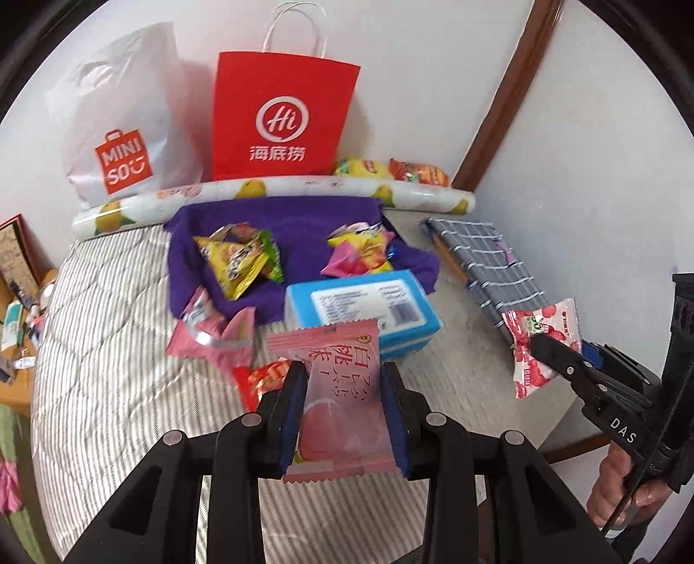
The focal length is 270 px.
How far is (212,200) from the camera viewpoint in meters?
0.359

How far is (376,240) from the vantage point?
34.5 cm

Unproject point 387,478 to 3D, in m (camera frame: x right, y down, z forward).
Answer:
(0.045, 0.175, 0.219)

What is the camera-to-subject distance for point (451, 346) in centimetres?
34.5

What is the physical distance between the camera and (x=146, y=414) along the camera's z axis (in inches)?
7.65

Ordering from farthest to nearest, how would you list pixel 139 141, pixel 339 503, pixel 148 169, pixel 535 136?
pixel 535 136 → pixel 148 169 → pixel 139 141 → pixel 339 503

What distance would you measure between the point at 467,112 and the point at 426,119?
0.145 m

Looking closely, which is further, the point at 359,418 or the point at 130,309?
the point at 130,309

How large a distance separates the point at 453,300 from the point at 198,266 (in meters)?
0.381

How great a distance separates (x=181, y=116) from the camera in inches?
11.03

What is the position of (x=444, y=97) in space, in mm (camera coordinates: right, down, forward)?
(257, -509, 483)

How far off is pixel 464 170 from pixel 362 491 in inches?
32.94

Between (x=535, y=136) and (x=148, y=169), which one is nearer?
(x=148, y=169)

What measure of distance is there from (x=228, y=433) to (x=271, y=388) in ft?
0.551

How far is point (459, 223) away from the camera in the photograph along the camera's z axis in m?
0.517

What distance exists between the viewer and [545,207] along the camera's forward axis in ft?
1.673

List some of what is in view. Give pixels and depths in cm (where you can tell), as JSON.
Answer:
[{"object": "red paper bag", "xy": [282, 122], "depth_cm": 35.2}, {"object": "white MINISO bag", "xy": [126, 130]}, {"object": "blue tissue pack", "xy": [360, 308], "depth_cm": 26.9}, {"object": "small red packet", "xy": [265, 378], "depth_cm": 23.4}, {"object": "striped bed", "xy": [109, 391]}, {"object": "pink peach snack packet", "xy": [341, 399], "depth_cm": 10.7}]

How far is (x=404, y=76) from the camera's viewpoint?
419 mm
